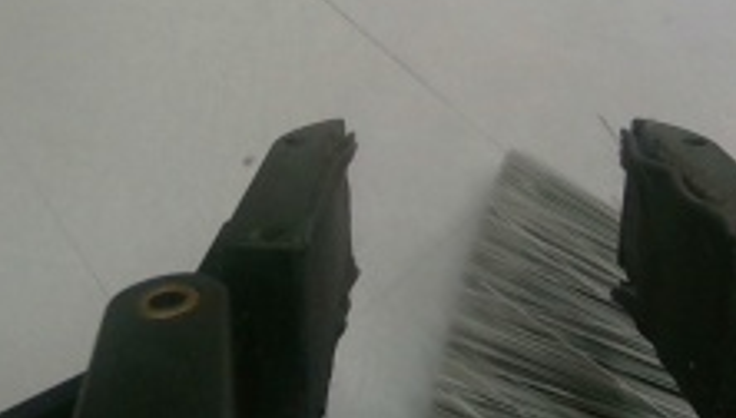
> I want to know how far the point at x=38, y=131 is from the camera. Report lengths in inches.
7.8 in
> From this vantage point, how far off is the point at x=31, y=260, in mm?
181 mm
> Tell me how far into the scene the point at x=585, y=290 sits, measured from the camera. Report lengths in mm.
155 mm
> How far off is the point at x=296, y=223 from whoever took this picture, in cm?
8.0 cm
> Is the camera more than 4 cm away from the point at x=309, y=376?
yes
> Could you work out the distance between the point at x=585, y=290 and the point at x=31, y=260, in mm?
130 mm
